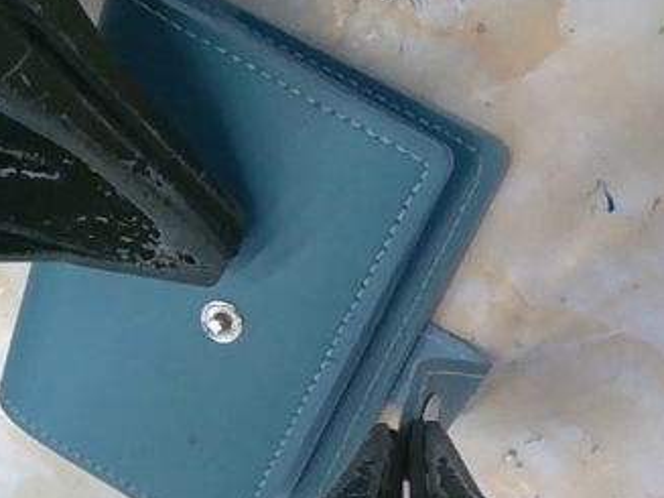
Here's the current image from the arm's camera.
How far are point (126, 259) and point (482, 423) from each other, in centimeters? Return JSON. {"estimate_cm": 8.2}
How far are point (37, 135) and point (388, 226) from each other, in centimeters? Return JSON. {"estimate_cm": 6.1}
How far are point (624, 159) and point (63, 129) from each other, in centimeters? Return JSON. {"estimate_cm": 9.7}
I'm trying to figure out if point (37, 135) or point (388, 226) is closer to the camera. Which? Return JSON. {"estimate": "point (37, 135)"}
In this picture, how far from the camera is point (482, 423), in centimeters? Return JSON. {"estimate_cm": 18.8}
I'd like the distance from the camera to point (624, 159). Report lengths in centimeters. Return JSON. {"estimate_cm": 16.1}
